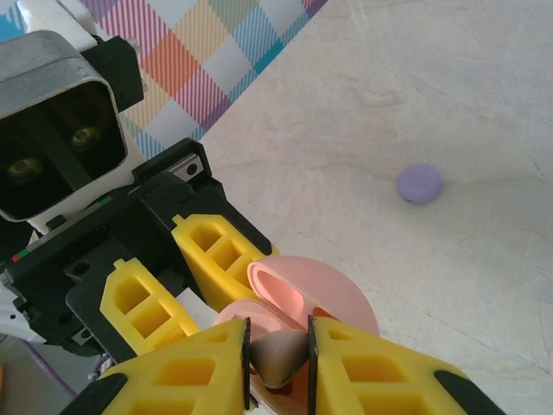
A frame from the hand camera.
Is the small purple round case at pixel (x=420, y=183)'s pixel x-coordinate greater than half the image width?
yes
Would the small purple round case at pixel (x=420, y=183) have to move leftward in the picture to reach its centre?
yes
